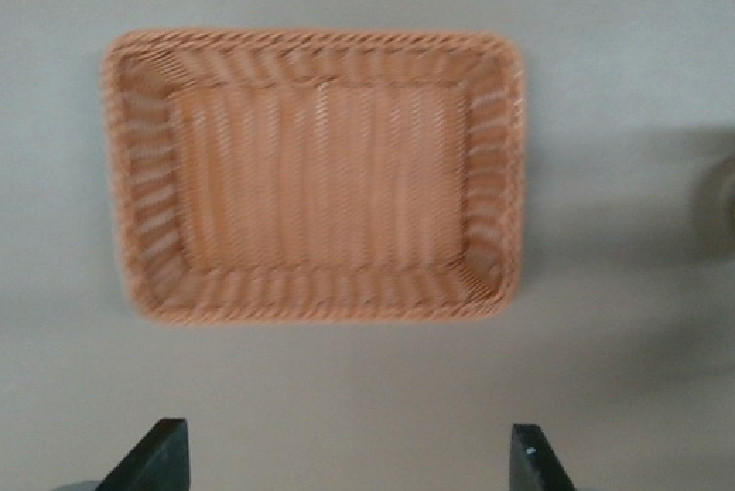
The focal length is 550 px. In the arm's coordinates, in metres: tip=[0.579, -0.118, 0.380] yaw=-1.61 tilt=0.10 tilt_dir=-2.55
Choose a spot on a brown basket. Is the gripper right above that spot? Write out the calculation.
Brown basket: pixel (310, 176)
Spot straight below the gripper: (351, 246)
Offset right in the image ~ -0.036 m
Offset up in the image ~ 0.069 m
Image right, in the arm's axes = (cos(yaw), sin(yaw)) = (cos(-1.61), sin(-1.61)) = (-0.039, -0.999)
Image up, in the arm's axes = (-sin(yaw), cos(yaw)) = (0.999, -0.039)
Move = offset right * image right + offset up * image up = -0.036 * (-0.039, -0.999) + 0.069 * (0.999, -0.039) = (0.070, 0.033) m
Target = tip + move = (0.579, -0.118) + (0.070, 0.033) = (0.649, -0.085) m
Length of the move = sqrt(0.070**2 + 0.033**2) = 0.077 m
Lined up (within 0.02 m)? 0.077 >= 0.02, so no
